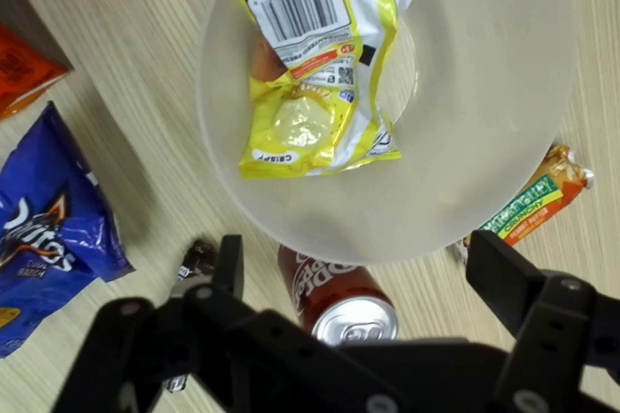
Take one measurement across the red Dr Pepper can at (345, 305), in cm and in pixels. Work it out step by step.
Physical size ≈ 7.1 cm
Endpoints: (288, 290), (397, 319)
Size in the image = √((397 - 288)² + (319 - 290)²) = 113 px
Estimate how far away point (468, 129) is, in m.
0.292
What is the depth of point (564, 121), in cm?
32.5
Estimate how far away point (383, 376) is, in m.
0.086
